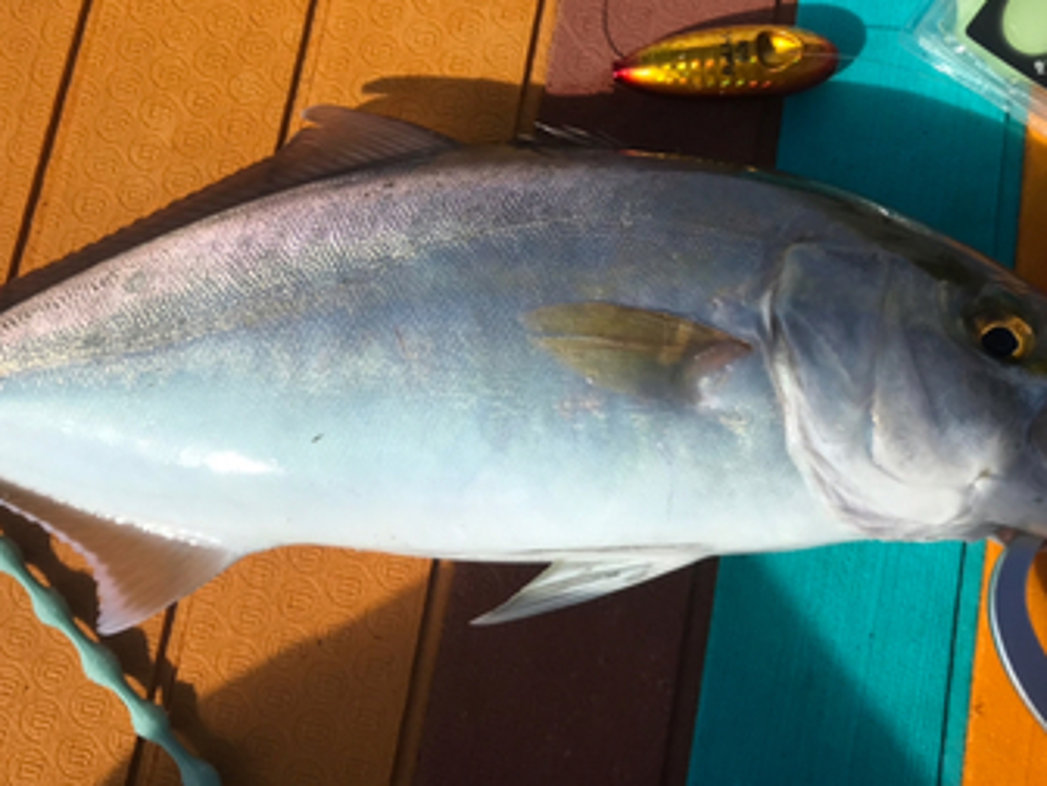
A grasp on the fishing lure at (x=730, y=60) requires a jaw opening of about 0.9 in.
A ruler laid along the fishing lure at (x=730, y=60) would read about 3.0 in.
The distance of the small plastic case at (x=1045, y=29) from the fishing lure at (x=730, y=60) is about 4.6 in.
